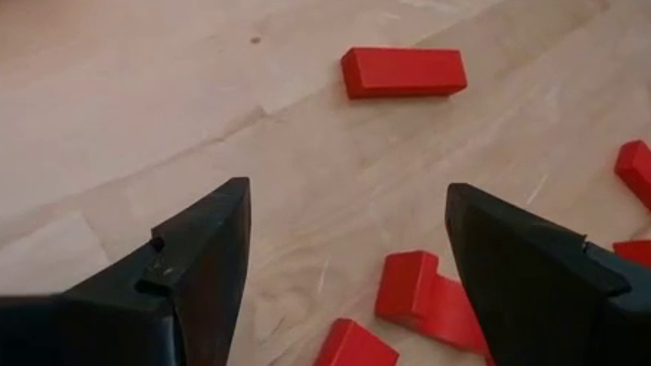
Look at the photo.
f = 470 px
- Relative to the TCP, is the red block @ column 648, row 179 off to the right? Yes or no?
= yes
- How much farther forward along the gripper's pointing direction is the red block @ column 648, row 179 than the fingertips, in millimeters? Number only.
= 206
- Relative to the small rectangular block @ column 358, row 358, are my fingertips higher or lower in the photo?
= higher
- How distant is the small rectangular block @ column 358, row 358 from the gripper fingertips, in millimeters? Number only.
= 123
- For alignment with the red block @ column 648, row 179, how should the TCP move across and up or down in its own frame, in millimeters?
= right: 233, down: 96
